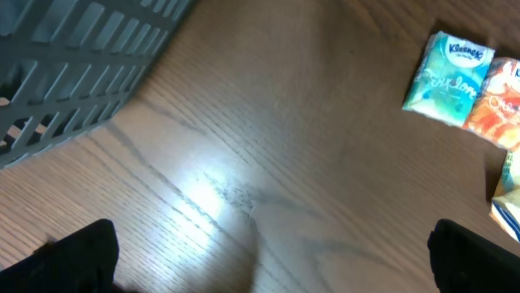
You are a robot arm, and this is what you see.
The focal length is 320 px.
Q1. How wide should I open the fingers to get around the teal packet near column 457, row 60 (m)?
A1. 0.054

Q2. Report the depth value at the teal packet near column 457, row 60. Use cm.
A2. 28.1

